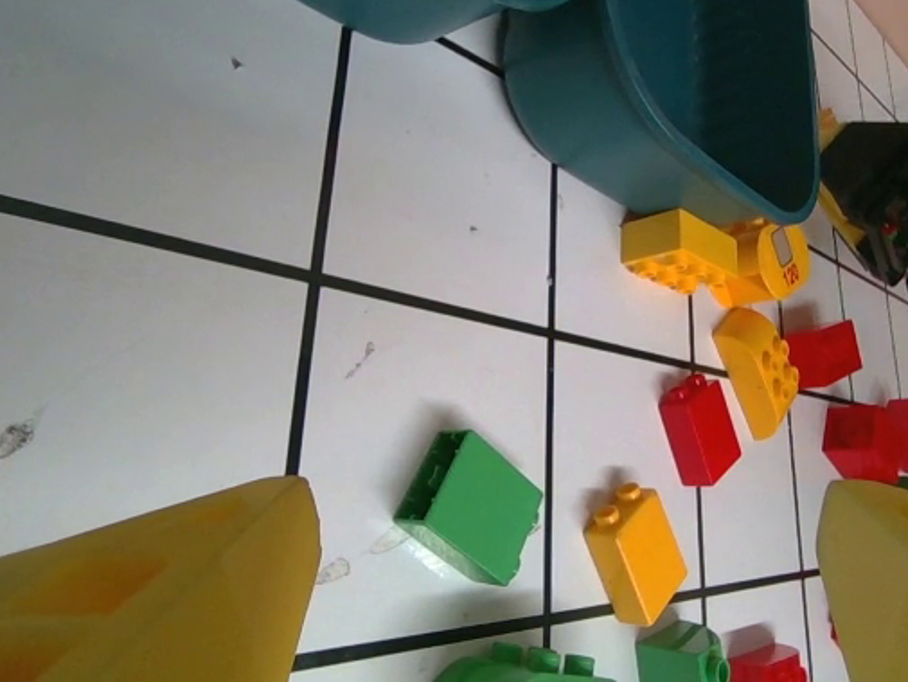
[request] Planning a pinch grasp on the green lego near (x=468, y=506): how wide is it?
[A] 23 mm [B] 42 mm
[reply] B
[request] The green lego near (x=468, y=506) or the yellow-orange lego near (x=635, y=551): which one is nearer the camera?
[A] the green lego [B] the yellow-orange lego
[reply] A
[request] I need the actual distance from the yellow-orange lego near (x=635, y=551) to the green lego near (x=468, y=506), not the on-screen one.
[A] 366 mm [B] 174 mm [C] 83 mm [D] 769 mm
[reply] C
